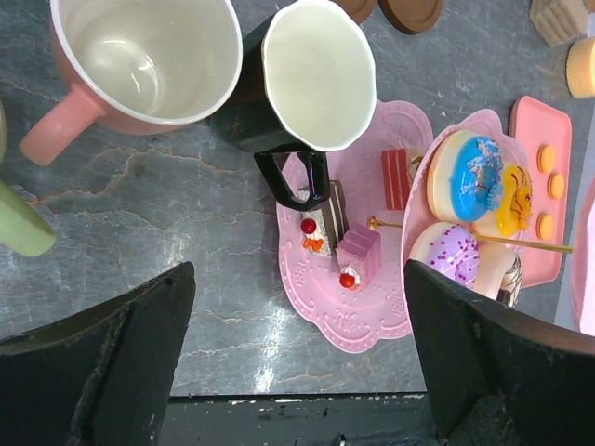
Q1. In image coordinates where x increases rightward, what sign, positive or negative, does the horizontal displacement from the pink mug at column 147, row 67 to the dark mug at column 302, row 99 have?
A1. Positive.

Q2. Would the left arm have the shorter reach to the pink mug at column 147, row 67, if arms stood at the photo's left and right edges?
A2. Yes.

